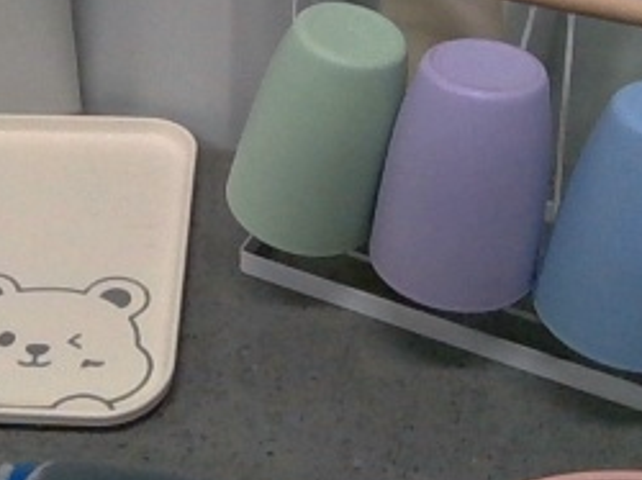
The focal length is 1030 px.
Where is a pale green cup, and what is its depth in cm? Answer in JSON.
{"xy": [306, 170], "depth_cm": 48.2}
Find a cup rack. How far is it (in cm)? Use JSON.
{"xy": [507, 337], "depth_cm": 49.9}
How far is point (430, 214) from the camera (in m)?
0.450
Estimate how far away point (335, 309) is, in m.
0.543
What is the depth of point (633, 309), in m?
0.418
